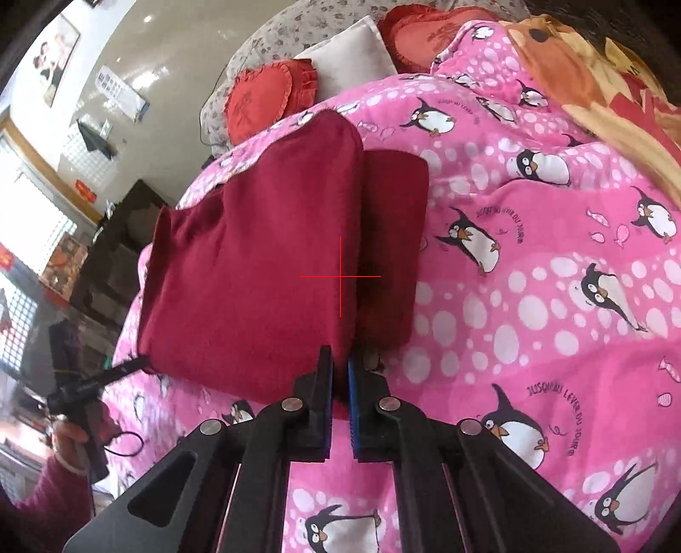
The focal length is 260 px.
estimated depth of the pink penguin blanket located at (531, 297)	117 millimeters
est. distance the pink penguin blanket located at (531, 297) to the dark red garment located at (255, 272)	179 millimeters
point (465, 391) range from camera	125 millimeters
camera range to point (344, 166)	161 millimeters
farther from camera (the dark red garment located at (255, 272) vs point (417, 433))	the dark red garment located at (255, 272)
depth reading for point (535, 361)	100 millimeters
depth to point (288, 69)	502 millimeters
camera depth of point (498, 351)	125 millimeters
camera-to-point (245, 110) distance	621 millimeters
